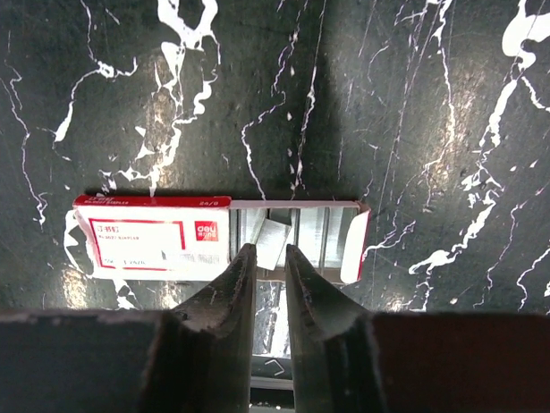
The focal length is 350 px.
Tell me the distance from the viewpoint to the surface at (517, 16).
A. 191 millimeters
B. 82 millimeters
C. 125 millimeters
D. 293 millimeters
C
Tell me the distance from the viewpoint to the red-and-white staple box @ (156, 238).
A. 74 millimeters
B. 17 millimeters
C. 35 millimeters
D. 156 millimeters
D
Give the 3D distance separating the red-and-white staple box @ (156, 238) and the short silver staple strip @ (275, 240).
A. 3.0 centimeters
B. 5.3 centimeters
B
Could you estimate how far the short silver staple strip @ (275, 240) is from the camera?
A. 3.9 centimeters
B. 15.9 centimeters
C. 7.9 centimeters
B
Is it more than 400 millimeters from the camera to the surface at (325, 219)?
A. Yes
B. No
B
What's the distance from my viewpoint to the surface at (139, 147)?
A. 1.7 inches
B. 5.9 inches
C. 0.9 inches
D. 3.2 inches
B
